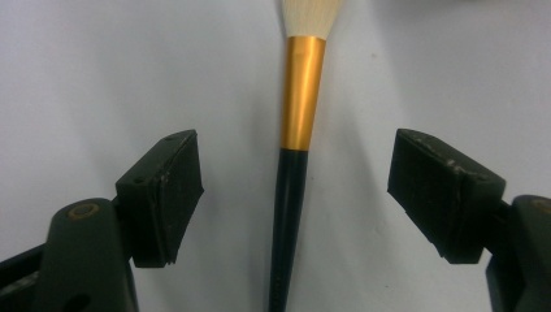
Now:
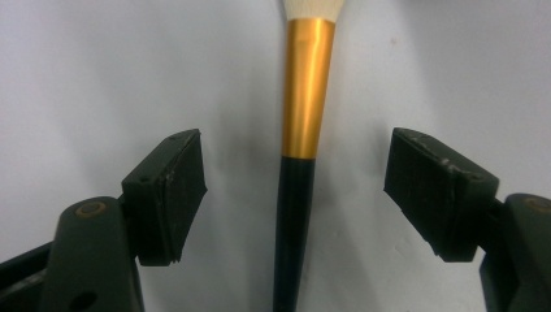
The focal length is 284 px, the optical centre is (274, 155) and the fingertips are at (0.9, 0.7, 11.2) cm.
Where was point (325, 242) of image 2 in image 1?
[315, 224]
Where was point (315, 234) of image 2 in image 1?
[306, 217]
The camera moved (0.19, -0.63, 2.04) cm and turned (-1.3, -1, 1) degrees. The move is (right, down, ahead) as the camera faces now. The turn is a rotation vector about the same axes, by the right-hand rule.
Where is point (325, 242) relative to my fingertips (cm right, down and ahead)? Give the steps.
Match in image 1: (315, 224)
Lens distortion: small
Without the rotation = (315, 224) rotated by (1.3, 1, -1) degrees = (321, 217)
Shift in y = 217 - 242 = -25 px
Pixels from centre = 217 - 155 = 62 px
Depth = (focal length * move down - pixels from centre * move ahead) / shift = (284 * (-0.63) - 62 * 2.04) / (-25) = (-178.92 - 126.48) / (-25) = -305.4 / (-25) = 12.2 cm
Right of the camera = (x - centre x) * depth / focal length = (325 - 274) * 12.2 / 284 = 2.2 cm
Down from the camera = (y - centre y) * depth / focal length = (242 - 155) * 12.2 / 284 = 3.7 cm
From the fingertips = (right, down, depth) - fingertips = (2.2, 3.7, 12.2) - (0.9, 0.7, 11.2) = (1.3, 3.0, 1.0) cm
If I closed now, would that point be between the fingertips? no
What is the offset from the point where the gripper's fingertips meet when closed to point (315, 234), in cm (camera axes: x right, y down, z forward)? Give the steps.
Match in image 1: (306, 217)
Lens distortion: small
Without the rotation = (306, 217) rotated by (1.3, 1, -1) degrees = (312, 210)
Shift in y = 210 - 234 = -24 px
Pixels from centre = 210 - 155 = 55 px
Depth = (focal length * move down - pixels from centre * move ahead) / shift = (284 * (-0.63) - 55 * 2.04) / (-24) = (-178.92 - 112.2) / (-24) = -291.12 / (-24) = 12.1 cm
Right of the camera = (x - centre x) * depth / focal length = (315 - 274) * 12.1 / 284 = 1.7 cm
Down from the camera = (y - centre y) * depth / focal length = (234 - 155) * 12.1 / 284 = 3.4 cm
From the fingertips = (right, down, depth) - fingertips = (1.7, 3.4, 12.1) - (0.9, 0.7, 11.2) = (0.8, 2.7, 0.9) cm
If I closed now, would that point be between the fingertips? no
